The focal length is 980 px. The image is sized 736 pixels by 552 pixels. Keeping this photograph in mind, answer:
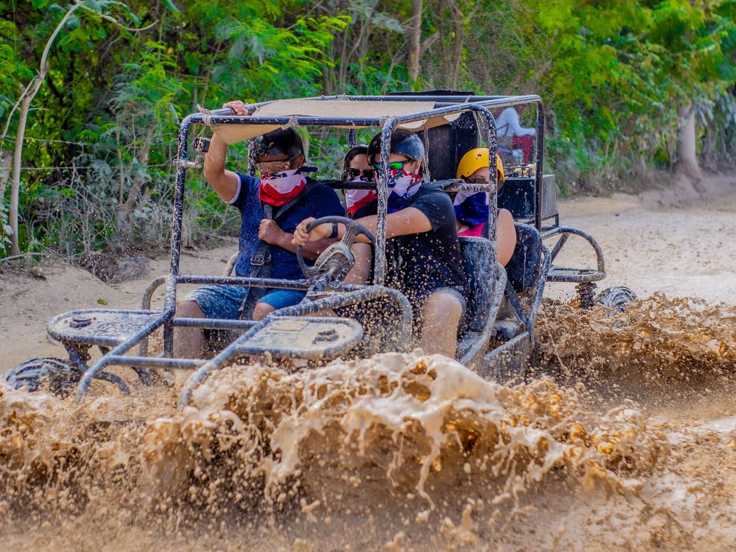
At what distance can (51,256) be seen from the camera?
27.8 feet

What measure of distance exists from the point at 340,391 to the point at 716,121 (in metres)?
24.7

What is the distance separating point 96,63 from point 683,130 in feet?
56.1

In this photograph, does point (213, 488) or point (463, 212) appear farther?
point (463, 212)

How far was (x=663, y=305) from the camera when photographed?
6158mm

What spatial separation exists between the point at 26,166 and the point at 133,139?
3.36 ft

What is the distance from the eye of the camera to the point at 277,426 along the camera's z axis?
332 cm

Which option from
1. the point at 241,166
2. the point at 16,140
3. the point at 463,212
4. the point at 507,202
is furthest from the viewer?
the point at 241,166

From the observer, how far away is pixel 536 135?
19.0ft

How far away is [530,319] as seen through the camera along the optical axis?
5410 mm

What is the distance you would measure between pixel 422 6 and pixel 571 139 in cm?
506

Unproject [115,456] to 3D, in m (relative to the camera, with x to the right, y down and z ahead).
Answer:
(-0.82, 0.59, 3.23)

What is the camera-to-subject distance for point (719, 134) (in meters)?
27.2

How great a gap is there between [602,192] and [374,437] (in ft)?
52.9

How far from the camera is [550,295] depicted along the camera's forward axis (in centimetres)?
855

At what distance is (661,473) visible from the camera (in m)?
3.82

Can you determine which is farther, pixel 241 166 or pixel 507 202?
pixel 241 166

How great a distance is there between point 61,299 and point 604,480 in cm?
533

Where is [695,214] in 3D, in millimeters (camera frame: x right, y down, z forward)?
(5761, -1087, 17161)

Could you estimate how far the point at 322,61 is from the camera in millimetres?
10941

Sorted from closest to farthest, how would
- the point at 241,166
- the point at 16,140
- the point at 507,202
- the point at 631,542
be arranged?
the point at 631,542
the point at 507,202
the point at 16,140
the point at 241,166

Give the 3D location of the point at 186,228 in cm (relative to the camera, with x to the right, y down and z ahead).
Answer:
(-182, -48, 989)

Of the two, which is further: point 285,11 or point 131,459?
point 285,11
